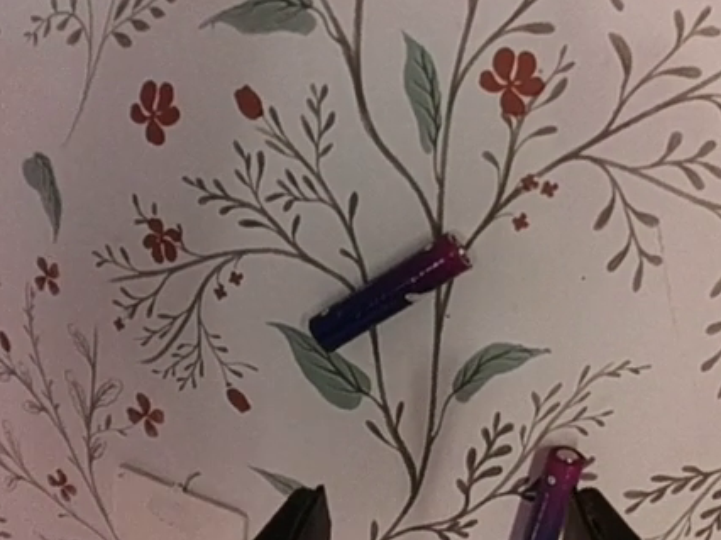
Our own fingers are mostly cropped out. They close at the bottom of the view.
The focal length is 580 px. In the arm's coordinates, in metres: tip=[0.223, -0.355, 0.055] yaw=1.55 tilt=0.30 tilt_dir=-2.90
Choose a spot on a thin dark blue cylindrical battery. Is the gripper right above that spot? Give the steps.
Thin dark blue cylindrical battery: at (440, 263)
Spot straight below the gripper: (463, 393)
Gap right in the picture ≈ -0.006 m
Gap up in the picture ≈ 0.037 m
Picture right, in the arm's axes = (cos(yaw), sin(yaw)) = (cos(1.55), sin(1.55)) = (0.021, 1.000)
Picture up, in the arm's axes = (-sin(yaw), cos(yaw)) = (-1.000, 0.021)
Move = gap right * picture right + gap up * picture up = -0.006 * (0.021, 1.000) + 0.037 * (-1.000, 0.021) = (-0.037, -0.005) m
Target = tip + move = (0.223, -0.355) + (-0.037, -0.005) = (0.186, -0.360) m
Length of the move = sqrt((-0.037)^2 + (-0.005)^2) = 0.037 m
Lined up (within 0.02 m)? 0.037 >= 0.02, so no
